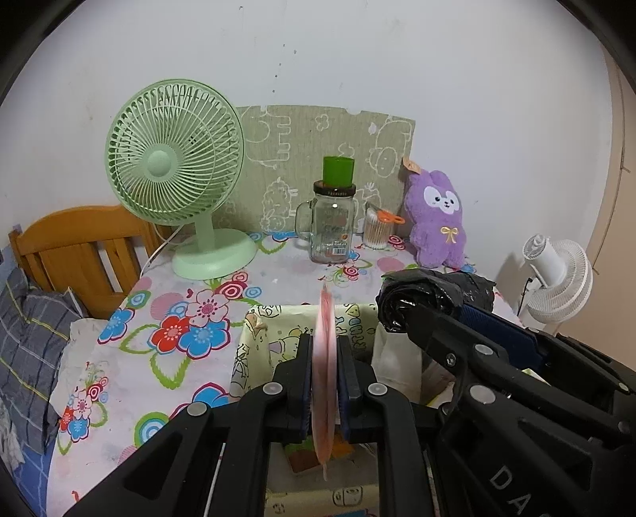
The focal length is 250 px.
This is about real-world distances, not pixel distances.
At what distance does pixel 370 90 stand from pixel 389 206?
27.5 centimetres

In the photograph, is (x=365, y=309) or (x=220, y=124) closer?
(x=365, y=309)

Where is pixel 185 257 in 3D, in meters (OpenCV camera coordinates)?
(-0.253, -0.040, 0.409)

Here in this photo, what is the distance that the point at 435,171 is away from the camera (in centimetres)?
48.3

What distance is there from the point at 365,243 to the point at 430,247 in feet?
0.469

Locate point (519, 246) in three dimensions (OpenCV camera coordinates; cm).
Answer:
(69.3, -10.9, 63.9)

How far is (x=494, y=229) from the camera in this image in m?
0.596

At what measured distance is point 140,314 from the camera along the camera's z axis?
30.6 cm

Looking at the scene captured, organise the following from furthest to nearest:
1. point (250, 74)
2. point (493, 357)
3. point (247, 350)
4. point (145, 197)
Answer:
point (250, 74) > point (145, 197) > point (247, 350) > point (493, 357)

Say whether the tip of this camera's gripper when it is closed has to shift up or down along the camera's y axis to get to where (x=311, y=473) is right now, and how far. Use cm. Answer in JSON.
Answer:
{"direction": "down", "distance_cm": 13.4}

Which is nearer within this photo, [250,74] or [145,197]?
[145,197]

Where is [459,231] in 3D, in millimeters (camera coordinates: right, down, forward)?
(288, -97, 442)

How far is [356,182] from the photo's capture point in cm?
50.8

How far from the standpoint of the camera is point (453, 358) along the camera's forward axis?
0.245 ft

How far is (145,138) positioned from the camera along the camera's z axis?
0.209 meters

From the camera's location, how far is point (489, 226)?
0.590 m

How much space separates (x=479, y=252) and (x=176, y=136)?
79.2 centimetres

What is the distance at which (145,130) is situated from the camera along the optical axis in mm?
204

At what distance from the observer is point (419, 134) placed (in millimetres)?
446

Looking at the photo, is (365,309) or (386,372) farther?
(365,309)

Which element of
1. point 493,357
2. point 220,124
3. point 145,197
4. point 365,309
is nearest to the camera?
point 493,357

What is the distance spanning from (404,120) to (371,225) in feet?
0.831

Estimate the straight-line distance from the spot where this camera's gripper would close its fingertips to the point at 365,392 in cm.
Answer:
5.9

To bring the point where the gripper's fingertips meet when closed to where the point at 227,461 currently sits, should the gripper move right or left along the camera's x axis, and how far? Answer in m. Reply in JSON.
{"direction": "left", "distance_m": 0.022}

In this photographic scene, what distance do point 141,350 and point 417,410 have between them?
33.4 centimetres

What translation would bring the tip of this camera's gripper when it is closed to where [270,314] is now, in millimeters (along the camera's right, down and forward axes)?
(-41, -5, 70)
